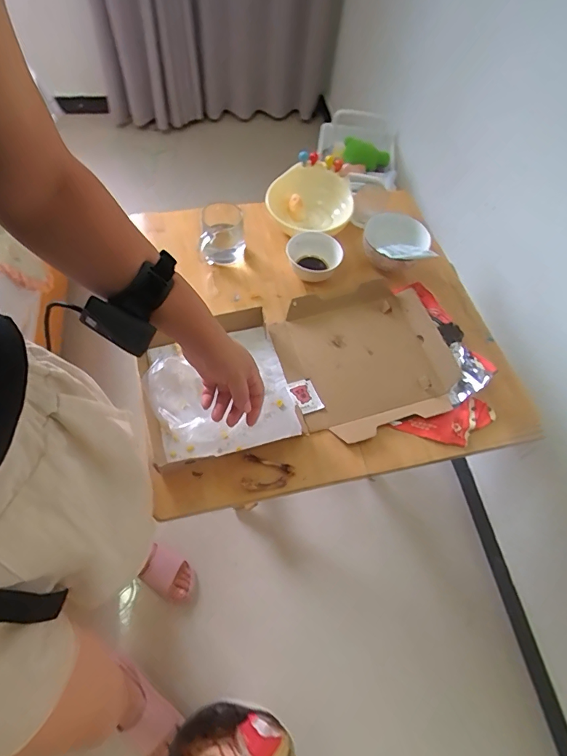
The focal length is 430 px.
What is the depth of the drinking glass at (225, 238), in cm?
86.7
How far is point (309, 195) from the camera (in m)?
0.916
